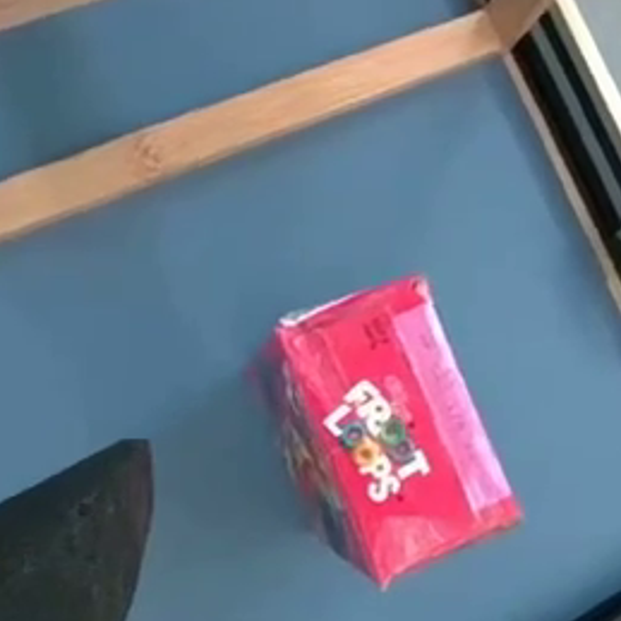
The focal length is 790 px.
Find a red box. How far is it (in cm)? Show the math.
Location: (387, 447)
Endpoints: (328, 305), (433, 557)
Apparent size = √((433 - 328)² + (557 - 305)²) = 273 px
True size ≈ 7.1 cm
Depth = focal length · true size / apparent size = 790 · 7.1 / 273 = 20.5 cm
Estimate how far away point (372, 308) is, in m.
0.21
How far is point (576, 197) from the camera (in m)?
0.36
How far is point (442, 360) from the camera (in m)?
0.21
